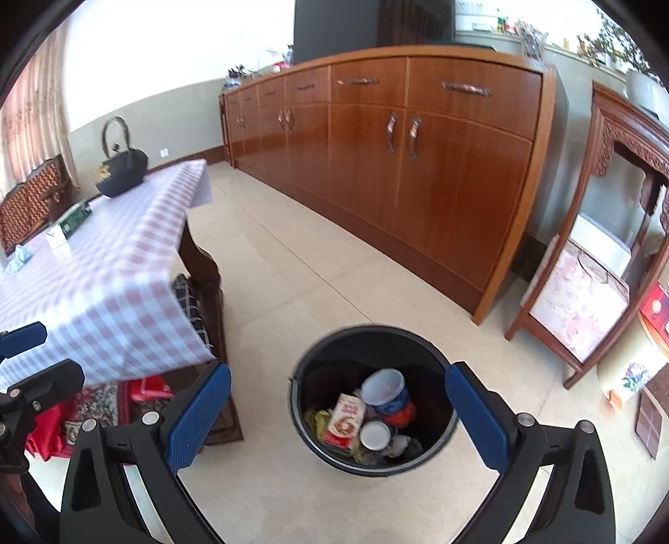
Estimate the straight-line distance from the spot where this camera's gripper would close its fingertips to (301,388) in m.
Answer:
0.240

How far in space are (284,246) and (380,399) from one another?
0.769 metres

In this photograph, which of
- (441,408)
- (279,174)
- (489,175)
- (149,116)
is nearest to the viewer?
(441,408)

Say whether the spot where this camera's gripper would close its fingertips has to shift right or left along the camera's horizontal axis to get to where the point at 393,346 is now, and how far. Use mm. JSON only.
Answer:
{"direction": "right", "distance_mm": 93}

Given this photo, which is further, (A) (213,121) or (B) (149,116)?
(A) (213,121)

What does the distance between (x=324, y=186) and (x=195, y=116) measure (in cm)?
204.8

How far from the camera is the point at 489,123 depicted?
434mm

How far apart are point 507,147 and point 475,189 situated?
151 mm

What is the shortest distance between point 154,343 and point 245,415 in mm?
378

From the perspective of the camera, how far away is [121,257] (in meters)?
0.191

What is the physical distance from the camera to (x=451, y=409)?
305 mm

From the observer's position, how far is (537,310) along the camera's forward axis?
578 mm

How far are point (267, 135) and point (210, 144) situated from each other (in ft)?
4.633

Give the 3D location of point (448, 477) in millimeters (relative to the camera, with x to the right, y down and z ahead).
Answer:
(235, 400, 398)

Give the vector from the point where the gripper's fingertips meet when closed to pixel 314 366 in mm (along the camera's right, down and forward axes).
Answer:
(-37, 83, 251)

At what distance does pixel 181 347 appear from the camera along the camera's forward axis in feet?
0.781

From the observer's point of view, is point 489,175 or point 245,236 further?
point 245,236

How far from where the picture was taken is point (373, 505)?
36.8cm

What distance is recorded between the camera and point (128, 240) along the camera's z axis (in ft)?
0.709

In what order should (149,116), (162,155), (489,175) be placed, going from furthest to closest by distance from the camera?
(162,155), (149,116), (489,175)

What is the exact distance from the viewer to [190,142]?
6.627 ft

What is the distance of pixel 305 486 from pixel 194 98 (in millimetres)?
2993

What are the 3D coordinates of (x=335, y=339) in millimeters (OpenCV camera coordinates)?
(-4, 79, 395)

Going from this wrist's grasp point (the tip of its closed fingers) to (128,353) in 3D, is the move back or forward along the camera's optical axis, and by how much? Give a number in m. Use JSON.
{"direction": "forward", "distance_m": 0.077}

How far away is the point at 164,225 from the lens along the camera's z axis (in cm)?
27.8

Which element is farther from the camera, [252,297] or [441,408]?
[252,297]

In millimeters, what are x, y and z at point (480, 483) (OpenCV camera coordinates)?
(311, 425, 371)
